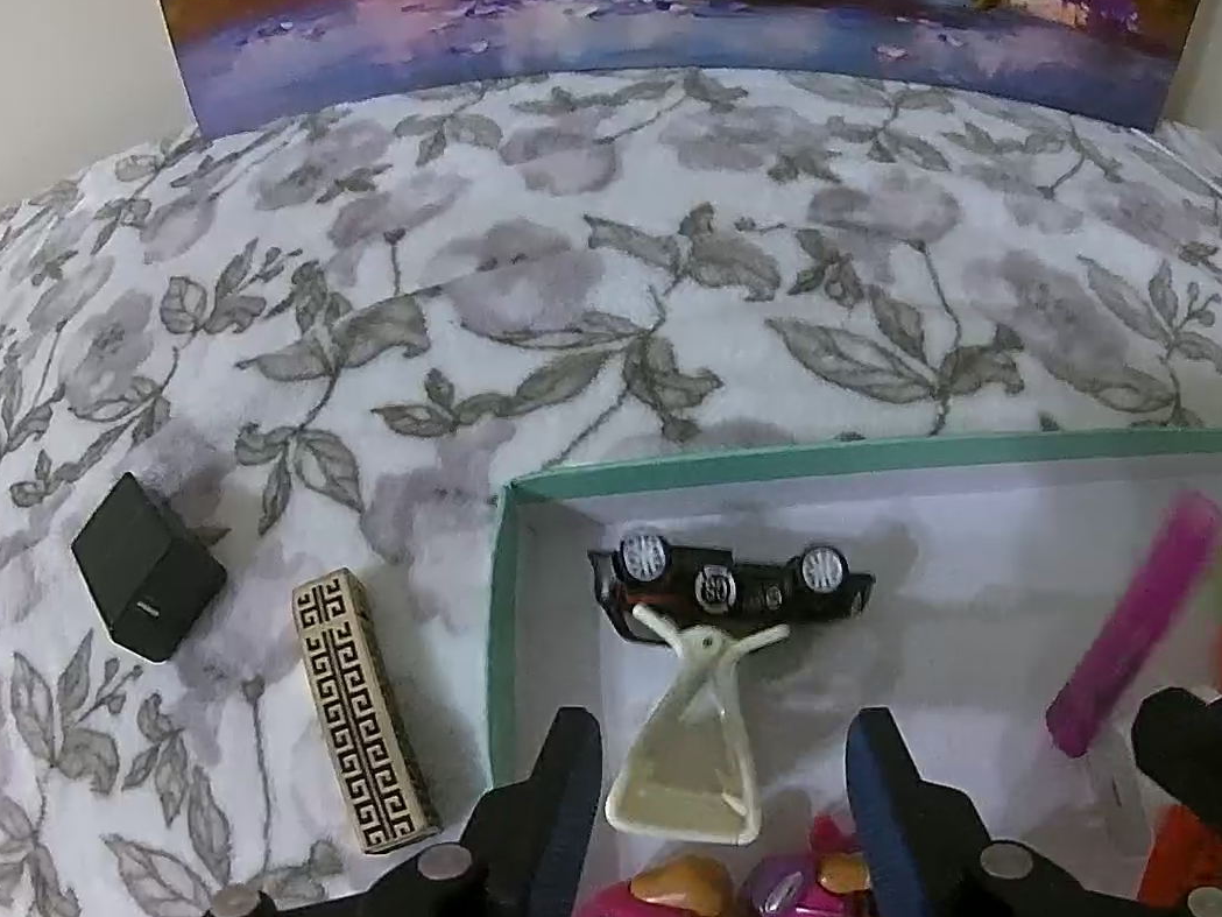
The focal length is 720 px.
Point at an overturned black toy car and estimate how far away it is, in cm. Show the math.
Pixel: (733, 578)
Edge pixels: (594, 595), (850, 564)
Size in pixels = sqrt((850 - 594)^2 + (595 - 564)^2) = 258 px
True size ≈ 6.4 cm
Depth = focal length * true size / size in pixels = 720 * 6.4 / 258 = 17.9 cm
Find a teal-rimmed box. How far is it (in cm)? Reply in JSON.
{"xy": [897, 449], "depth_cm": 20.2}
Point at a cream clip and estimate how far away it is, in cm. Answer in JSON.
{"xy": [686, 757], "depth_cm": 14.2}
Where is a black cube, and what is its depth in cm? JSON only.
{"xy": [143, 571], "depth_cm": 17.0}
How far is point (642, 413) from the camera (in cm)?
23.2
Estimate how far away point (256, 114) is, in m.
0.30
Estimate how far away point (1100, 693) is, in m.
0.17
